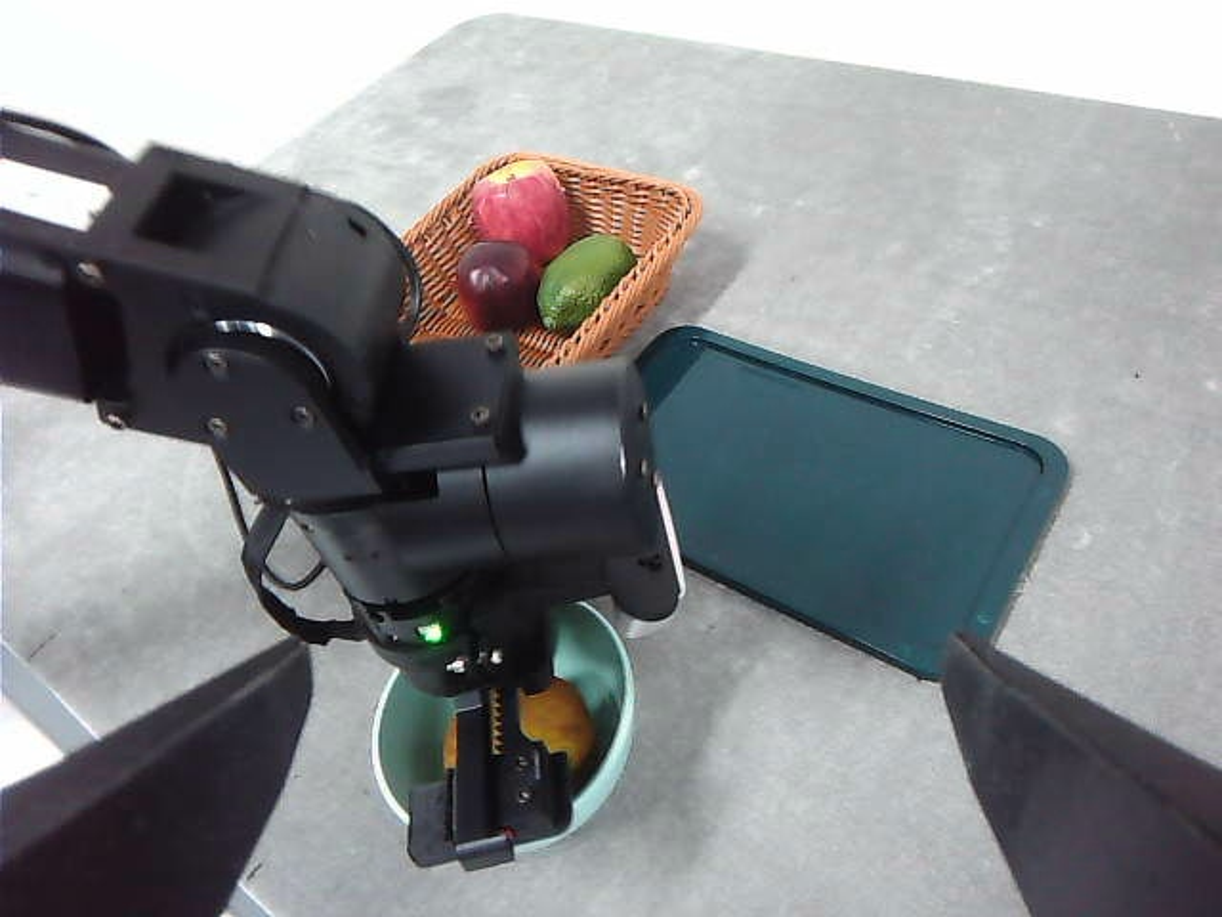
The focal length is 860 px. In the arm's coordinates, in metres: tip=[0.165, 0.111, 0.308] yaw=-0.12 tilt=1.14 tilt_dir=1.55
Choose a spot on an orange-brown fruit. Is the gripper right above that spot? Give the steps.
Orange-brown fruit: pixel (556, 723)
Spot straight below the gripper: below the image
Error right in the image ≈ -0.081 m
Error up in the image ≈ 0.114 m
Image right, in the arm's axes = (cos(yaw), sin(yaw)) = (cos(-0.12), sin(-0.12)) = (0.993, -0.120)
Image up, in the arm's axes = (-sin(yaw), cos(yaw)) = (0.120, 0.993)
Move = error right × image right + error up × image up = -0.081 × (0.993, -0.120) + 0.114 × (0.120, 0.993) = (-0.067, 0.123) m
Target = tip + move = (0.165, 0.111) + (-0.067, 0.123) = (0.098, 0.234) m
Length of the move = √((-0.067)² + 0.123²) = 0.140 m
Lined up (within 0.02 m)? 0.140 ≥ 0.02, so no
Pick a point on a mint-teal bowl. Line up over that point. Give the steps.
Mint-teal bowl: pixel (608, 669)
Spot straight below the gripper: below the image
Error right in the image ≈ -0.061 m
Error up in the image ≈ 0.143 m
Image right, in the arm's axes = (cos(yaw), sin(yaw)) = (cos(-0.12), sin(-0.12)) = (0.993, -0.120)
Image up, in the arm's axes = (-sin(yaw), cos(yaw)) = (0.120, 0.993)
Move = error right × image right + error up × image up = -0.061 × (0.993, -0.120) + 0.143 × (0.120, 0.993) = (-0.043, 0.149) m
Target = tip + move = (0.165, 0.111) + (-0.043, 0.149) = (0.122, 0.260) m
Length of the move = √((-0.043)² + 0.149²) = 0.155 m
Lined up before the move (within 0.02 m)? 0.155 ≥ 0.02, so no
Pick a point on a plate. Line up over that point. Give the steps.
Plate: pixel (841, 497)
Spot straight below the gripper: below the image
Error right in the image ≈ 0.065 m
Error up in the image ≈ 0.253 m
Image right, in the arm's axes = (cos(yaw), sin(yaw)) = (cos(-0.12), sin(-0.12)) = (0.993, -0.120)
Image up, in the arm's axes = (-sin(yaw), cos(yaw)) = (0.120, 0.993)
Move = error right × image right + error up × image up = 0.065 × (0.993, -0.120) + 0.253 × (0.120, 0.993) = (0.095, 0.243) m
Target = tip + move = (0.165, 0.111) + (0.095, 0.243) = (0.260, 0.354) m
Length of the move = √(0.095² + 0.243²) = 0.261 m
Lined up before the move (within 0.02 m)? 0.261 ≥ 0.02, so no
